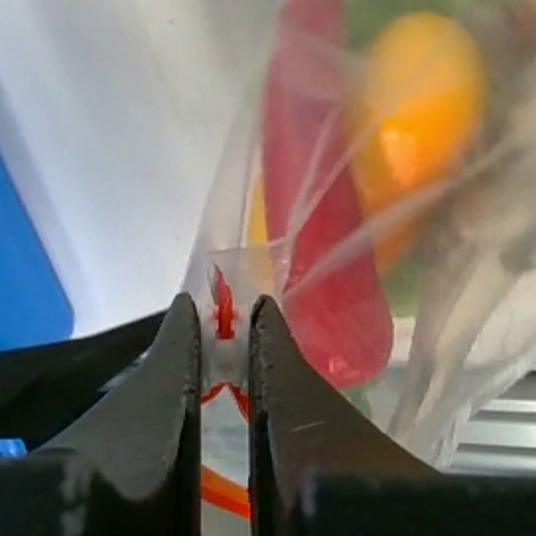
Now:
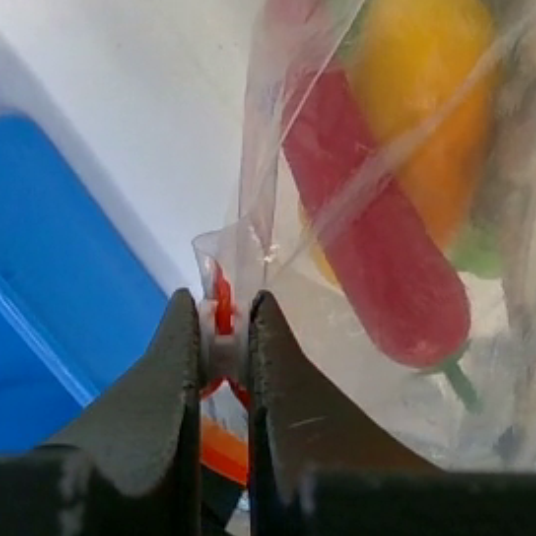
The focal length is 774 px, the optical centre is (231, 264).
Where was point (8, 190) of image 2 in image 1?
out of view
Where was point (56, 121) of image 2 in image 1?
out of view
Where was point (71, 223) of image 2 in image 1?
out of view
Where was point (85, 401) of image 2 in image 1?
out of view
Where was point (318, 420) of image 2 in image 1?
on the gripper
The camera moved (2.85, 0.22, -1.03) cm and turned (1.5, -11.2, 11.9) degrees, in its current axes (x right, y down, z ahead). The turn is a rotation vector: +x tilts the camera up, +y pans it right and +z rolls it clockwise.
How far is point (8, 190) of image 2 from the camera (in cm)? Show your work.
In image 1: out of view, so can't triangulate
Depth ≈ 46.5 cm
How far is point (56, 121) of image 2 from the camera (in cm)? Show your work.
In image 1: out of view, so can't triangulate
Depth ≈ 49.9 cm
